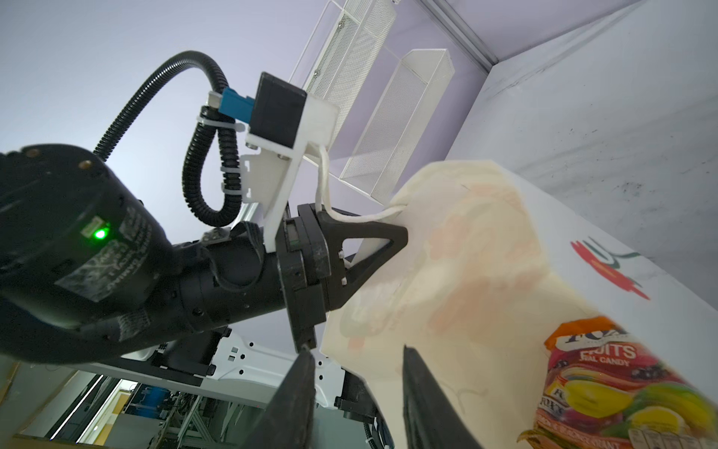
- Please report the distance between the lens and the point at (646,207). No need to be exact. Tell me briefly.
- Roughly 12 inches from the viewpoint.
- Please report the distance between the lens and the point at (571,163). No need to be exact. Tell me briefly.
- Roughly 15 inches from the viewpoint.
- Please report the distance between the lens and the point at (432,30). No need to be exact. Tell me briefly.
- Roughly 26 inches from the viewpoint.
- Please report the distance between the lens and the point at (554,59). No need to be exact. Tell me briefly.
- Roughly 20 inches from the viewpoint.
- Please report the distance between the lens and the point at (185,252). No need to be exact. Tell me briefly.
- Roughly 6 inches from the viewpoint.
